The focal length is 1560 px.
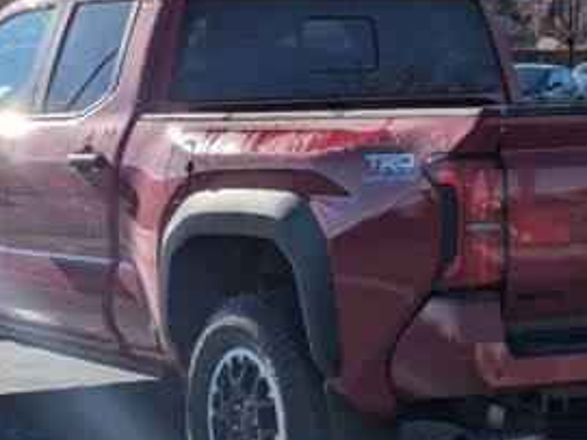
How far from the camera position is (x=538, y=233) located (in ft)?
14.6

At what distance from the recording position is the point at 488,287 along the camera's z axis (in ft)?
14.7

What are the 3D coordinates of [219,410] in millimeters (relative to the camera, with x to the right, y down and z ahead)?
(-256, 665, 5486)

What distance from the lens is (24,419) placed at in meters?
7.51

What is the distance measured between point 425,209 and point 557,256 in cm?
41

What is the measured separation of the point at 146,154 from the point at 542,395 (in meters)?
1.83

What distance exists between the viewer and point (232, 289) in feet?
18.4

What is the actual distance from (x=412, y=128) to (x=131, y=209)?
4.98 feet

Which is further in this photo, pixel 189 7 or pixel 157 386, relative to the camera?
pixel 157 386

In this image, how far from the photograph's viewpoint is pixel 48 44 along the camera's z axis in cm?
667

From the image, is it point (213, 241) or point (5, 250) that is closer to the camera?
point (213, 241)

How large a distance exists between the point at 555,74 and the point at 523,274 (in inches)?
1023

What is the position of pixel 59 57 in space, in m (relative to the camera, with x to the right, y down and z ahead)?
(-0.97, -0.68, 6.57)

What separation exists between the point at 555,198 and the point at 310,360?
44.0 inches

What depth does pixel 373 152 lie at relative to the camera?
4.66m

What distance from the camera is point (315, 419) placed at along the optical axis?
16.7ft

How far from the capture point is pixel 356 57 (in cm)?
641

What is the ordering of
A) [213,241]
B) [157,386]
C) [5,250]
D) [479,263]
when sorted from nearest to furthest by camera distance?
[479,263] < [213,241] < [5,250] < [157,386]

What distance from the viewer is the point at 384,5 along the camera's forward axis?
6.51m

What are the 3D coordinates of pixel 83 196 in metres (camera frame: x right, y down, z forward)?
(-0.80, -0.09, 6.04)

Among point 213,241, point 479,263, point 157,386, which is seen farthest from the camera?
point 157,386

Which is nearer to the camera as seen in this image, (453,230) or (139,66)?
(453,230)

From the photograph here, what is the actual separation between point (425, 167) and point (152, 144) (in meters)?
1.47
